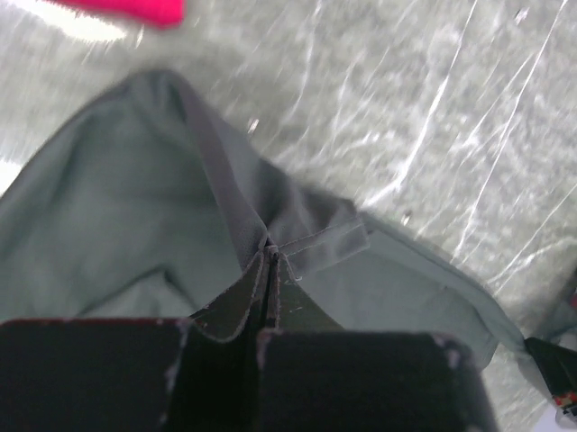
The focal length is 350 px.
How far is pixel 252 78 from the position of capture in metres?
0.23

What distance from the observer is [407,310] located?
1.271 feet

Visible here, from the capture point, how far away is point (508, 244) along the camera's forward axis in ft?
1.37

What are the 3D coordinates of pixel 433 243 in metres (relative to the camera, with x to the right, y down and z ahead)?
(0.151, 0.026, 0.365)

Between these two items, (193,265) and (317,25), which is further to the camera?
(193,265)

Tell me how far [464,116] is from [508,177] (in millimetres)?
106

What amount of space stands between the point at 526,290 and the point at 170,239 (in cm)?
47.4

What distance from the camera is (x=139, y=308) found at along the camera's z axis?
0.26 meters

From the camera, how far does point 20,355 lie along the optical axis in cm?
3.2

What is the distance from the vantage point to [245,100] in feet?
0.77

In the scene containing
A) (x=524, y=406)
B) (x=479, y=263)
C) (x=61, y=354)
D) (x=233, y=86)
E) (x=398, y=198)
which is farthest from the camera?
(x=524, y=406)

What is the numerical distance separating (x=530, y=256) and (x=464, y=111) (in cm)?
24.9

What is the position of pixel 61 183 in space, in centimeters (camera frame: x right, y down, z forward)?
(-13.5, -2.1, 21.0)

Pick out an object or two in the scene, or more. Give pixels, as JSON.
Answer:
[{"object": "hem", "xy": [328, 241]}]

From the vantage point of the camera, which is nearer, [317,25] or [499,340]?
[317,25]

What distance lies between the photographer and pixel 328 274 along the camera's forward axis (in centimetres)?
32.6

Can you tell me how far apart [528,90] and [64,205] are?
406 millimetres

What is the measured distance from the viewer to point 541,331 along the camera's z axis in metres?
0.54
